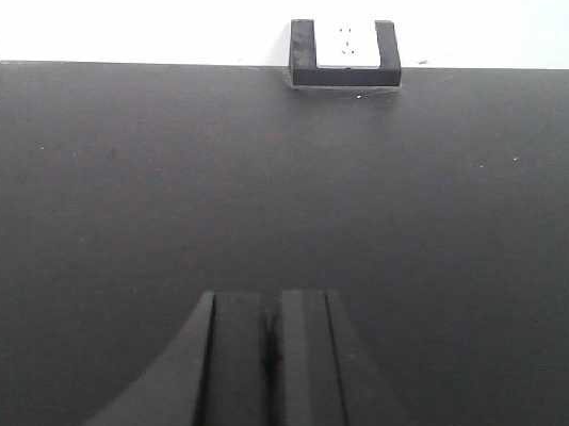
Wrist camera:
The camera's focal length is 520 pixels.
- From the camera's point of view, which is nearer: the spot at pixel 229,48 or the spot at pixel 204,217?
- The spot at pixel 204,217
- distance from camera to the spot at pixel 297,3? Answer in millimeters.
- Approx. 732 millimetres
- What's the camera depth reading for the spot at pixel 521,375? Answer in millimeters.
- Approx. 304 millimetres
